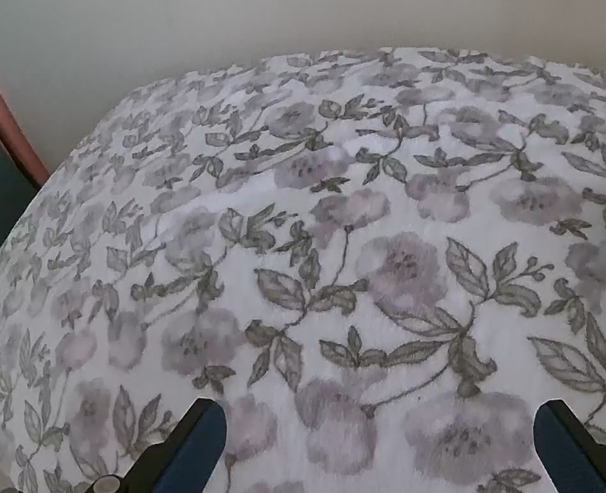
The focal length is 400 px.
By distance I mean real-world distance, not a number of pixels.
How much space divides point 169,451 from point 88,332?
319mm

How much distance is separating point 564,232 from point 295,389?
0.748 feet

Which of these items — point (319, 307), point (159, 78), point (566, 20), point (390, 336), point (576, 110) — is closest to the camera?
point (390, 336)

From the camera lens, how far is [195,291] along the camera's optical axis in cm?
32.5

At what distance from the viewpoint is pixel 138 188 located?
47.2 cm

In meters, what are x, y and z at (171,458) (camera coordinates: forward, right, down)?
(0.079, -0.033, 0.047)

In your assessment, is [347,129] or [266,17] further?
[266,17]

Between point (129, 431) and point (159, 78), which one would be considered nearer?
point (129, 431)

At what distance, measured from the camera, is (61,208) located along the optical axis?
53.3 centimetres

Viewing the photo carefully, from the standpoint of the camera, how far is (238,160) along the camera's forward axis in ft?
1.407

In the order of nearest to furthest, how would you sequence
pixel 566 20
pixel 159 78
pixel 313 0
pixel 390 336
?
pixel 390 336
pixel 566 20
pixel 313 0
pixel 159 78

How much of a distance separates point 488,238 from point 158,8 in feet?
2.418

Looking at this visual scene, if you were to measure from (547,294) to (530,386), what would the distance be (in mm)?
68

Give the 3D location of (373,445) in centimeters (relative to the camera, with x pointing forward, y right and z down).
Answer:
(20.5, 3.8, 11.5)

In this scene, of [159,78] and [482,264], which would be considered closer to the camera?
[482,264]

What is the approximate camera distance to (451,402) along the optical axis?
0.206m

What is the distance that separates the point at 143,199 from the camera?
1.474ft

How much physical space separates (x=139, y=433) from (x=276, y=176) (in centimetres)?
25.3

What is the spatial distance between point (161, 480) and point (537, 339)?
226 millimetres

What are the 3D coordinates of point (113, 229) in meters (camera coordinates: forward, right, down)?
(0.432, -0.226, -0.025)

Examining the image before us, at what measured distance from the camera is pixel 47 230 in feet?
1.678

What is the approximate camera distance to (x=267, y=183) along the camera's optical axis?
14.73 inches

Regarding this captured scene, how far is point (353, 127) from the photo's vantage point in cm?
40.5
